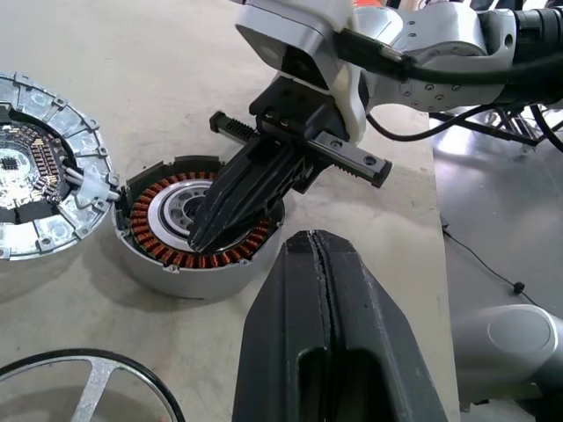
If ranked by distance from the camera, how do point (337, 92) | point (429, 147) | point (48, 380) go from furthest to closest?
point (429, 147), point (337, 92), point (48, 380)

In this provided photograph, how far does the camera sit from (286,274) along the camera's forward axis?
7.2cm

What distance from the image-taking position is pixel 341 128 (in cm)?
19.1

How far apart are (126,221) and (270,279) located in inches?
3.83

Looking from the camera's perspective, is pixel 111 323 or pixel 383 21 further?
pixel 383 21

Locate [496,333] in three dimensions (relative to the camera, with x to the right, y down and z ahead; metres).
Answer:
(0.200, 0.112, 0.321)

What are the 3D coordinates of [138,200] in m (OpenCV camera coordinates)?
(-0.063, -0.006, 0.156)

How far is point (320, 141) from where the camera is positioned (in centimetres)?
17.4

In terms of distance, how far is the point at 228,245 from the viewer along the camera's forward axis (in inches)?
5.99

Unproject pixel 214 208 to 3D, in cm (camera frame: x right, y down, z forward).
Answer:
(-2.9, -0.2, 15.4)

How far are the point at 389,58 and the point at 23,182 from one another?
0.144 meters

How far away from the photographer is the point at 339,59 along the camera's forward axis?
15.2 centimetres

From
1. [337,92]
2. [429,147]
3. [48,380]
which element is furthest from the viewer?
[429,147]

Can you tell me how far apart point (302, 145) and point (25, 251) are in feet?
0.404

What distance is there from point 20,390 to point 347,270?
0.121m

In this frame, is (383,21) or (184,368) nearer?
(184,368)

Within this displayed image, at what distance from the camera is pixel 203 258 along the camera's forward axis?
14.4cm

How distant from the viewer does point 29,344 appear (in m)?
0.124

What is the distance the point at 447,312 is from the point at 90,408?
16.5 cm

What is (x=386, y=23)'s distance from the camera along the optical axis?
0.222 metres

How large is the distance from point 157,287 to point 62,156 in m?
0.065

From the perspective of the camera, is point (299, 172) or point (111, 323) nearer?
point (111, 323)

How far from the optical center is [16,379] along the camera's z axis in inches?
4.71
